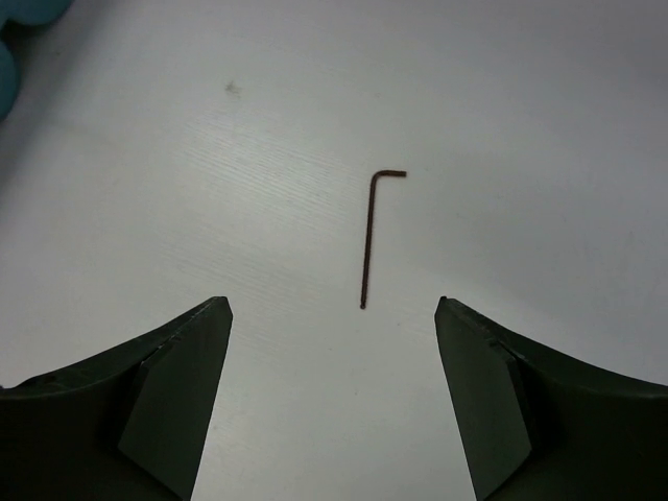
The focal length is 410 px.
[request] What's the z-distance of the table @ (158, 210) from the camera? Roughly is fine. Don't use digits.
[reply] Three hundred eighty-four millimetres
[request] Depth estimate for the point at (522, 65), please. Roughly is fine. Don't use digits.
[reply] Three hundred seventy-five millimetres
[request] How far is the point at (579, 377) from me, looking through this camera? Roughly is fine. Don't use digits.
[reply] Seventy-four millimetres
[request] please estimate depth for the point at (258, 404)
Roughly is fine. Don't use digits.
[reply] Three hundred fifty-four millimetres
